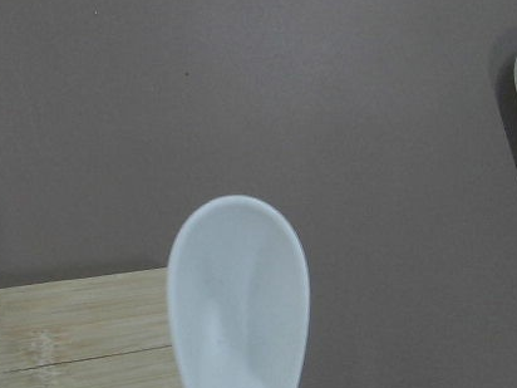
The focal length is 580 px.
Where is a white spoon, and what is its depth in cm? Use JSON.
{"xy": [236, 260], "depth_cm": 19.0}
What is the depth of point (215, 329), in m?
0.173
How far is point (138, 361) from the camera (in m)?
0.243
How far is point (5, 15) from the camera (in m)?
0.278
